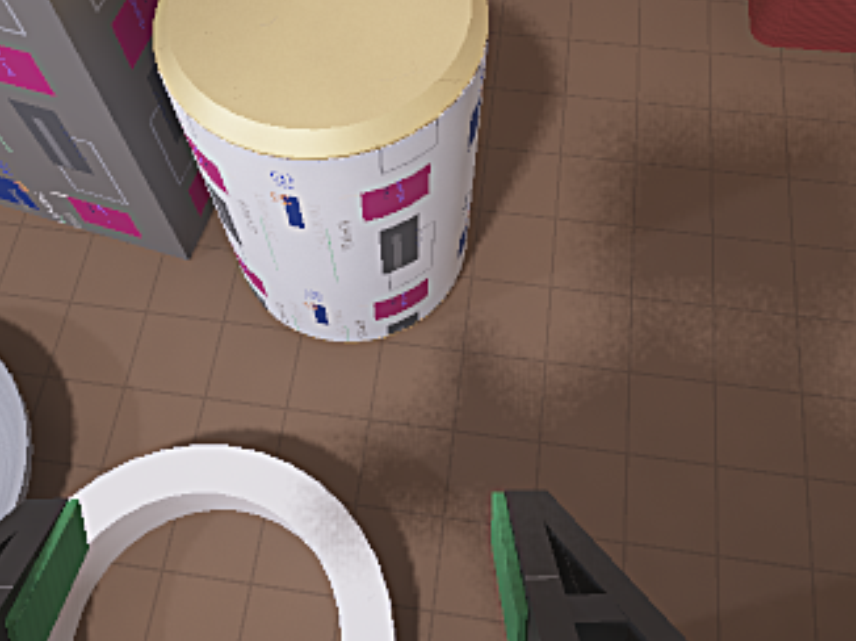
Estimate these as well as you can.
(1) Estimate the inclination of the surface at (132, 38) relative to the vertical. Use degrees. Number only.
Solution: 0
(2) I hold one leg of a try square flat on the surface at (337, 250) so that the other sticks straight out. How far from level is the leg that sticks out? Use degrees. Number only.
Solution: 0
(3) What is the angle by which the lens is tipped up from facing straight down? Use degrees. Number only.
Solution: 23
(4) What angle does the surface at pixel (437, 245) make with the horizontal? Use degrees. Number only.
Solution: 90
